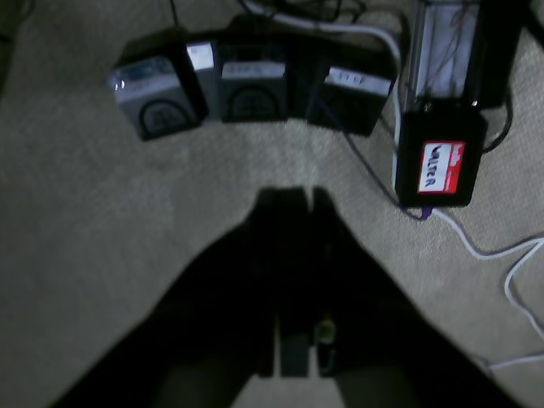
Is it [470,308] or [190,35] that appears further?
[470,308]

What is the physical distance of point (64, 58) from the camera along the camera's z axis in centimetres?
58.2

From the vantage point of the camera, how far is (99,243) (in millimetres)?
754

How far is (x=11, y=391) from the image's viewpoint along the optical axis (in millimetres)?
988

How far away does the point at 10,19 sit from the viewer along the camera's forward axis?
0.561 m

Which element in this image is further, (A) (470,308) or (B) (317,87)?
(A) (470,308)

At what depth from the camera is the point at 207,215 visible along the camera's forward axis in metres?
0.710

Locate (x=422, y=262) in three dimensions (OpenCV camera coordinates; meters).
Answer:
(0.263, 0.103, 0.760)

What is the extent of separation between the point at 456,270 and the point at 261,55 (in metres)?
0.502

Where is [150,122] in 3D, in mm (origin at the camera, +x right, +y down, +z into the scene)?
(-161, -108, 599)

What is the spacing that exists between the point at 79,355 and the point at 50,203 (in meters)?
0.377

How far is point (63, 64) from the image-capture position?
1.923ft

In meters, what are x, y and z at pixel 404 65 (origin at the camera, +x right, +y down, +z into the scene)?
(0.170, -0.177, 0.566)

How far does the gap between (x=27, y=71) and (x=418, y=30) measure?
502 mm

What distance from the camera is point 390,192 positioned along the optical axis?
679 mm

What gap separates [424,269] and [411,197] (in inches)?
7.37

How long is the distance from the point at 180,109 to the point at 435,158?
35.0 cm

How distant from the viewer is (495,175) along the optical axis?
0.685m

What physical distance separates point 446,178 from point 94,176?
519 millimetres

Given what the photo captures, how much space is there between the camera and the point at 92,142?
0.650 meters
